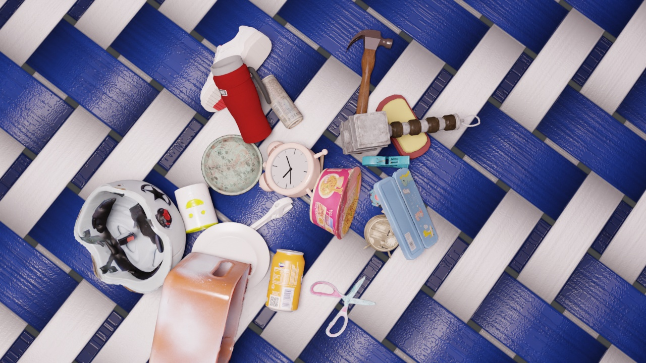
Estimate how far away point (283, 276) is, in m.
1.083
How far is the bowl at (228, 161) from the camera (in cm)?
116.4
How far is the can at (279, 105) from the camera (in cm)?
117.3
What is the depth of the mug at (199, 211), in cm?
113.2
